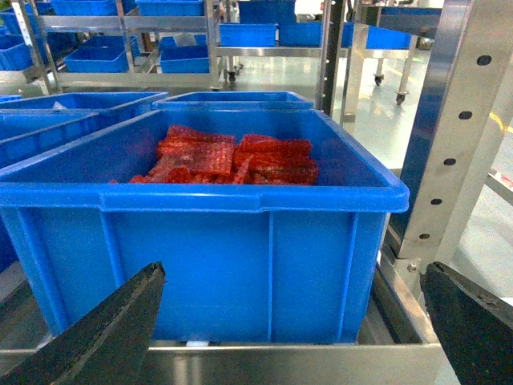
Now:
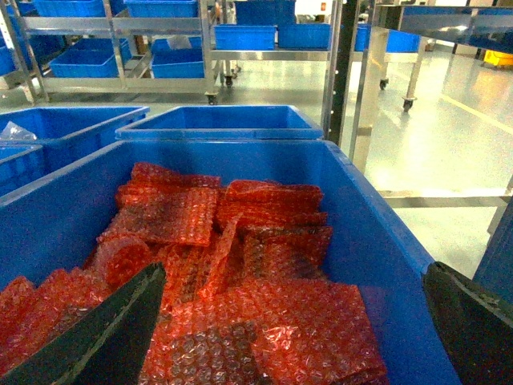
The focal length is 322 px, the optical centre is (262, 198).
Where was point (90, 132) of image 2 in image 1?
[128, 107]
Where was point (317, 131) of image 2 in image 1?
[309, 103]
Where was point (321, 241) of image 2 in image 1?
[310, 178]
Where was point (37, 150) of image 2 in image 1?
[95, 115]
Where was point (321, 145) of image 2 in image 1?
[313, 112]
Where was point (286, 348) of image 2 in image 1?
hidden
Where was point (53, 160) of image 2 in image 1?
[104, 124]
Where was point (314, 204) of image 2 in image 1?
[305, 152]
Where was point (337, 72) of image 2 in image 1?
[327, 61]
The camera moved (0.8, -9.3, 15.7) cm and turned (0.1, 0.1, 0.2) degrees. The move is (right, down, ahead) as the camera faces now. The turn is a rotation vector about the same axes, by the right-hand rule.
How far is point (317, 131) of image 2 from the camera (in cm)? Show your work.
Same point in image 1: (309, 103)
Lens distortion: small
With the camera's turn undone = (309, 103) rotated by (-0.1, -0.1, -0.2) degrees = (308, 103)
Disparity in y = 103 - 131 = -28 px
Pixels from centre = 103 - 198 = -95 px
Depth = (focal length * move down - pixels from centre * move ahead) / disparity = (322 * (-9.3) - (-95) * 15.7) / (-28) = (-2994.6 - (-1491.5)) / (-28) = -1503.1 / (-28) = 53.7 cm
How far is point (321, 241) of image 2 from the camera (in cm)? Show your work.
Same point in image 1: (310, 178)
Lens distortion: small
With the camera's turn undone = (310, 178) rotated by (-0.1, -0.1, -0.2) degrees = (309, 178)
Disparity in y = 178 - 241 = -63 px
Pixels from centre = 178 - 198 = -20 px
Depth = (focal length * move down - pixels from centre * move ahead) / disparity = (322 * (-9.3) - (-20) * 15.7) / (-63) = (-2994.6 - (-314)) / (-63) = -2680.6 / (-63) = 42.5 cm
